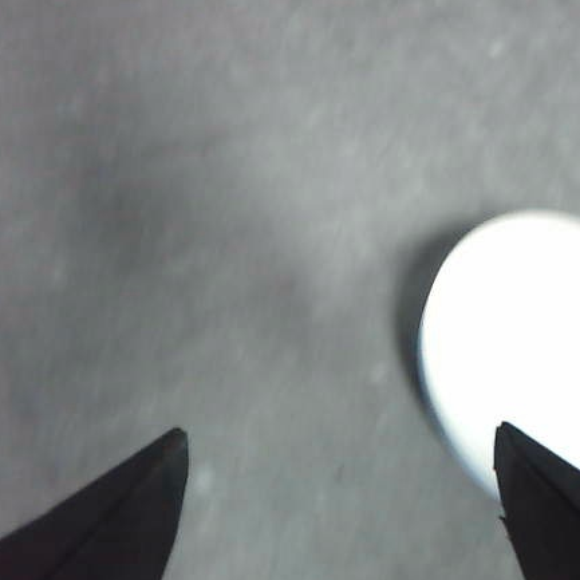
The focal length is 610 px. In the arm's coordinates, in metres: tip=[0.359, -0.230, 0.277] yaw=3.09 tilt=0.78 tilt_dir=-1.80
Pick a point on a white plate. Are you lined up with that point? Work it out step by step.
White plate: at (555, 335)
Where the gripper would land if lowered vertically: (268, 520)
Gap right in the image ≈ 0.195 m
Gap up in the image ≈ 0.124 m
Image right, in the arm's axes = (cos(yaw), sin(yaw)) = (cos(3.09), sin(3.09)) = (-0.999, 0.052)
Image up, in the arm's axes = (-sin(yaw), cos(yaw)) = (-0.052, -0.999)
Move = gap right × image right + gap up × image up = 0.195 × (-0.999, 0.052) + 0.124 × (-0.052, -0.999) = (-0.201, -0.114) m
New position = tip + move = (0.359, -0.230) + (-0.201, -0.114) = (0.158, -0.344) m
Distance to move = √((-0.201)² + (-0.114)²) = 0.231 m
Lined up (within 0.02 m)? 0.231 ≥ 0.02, so no
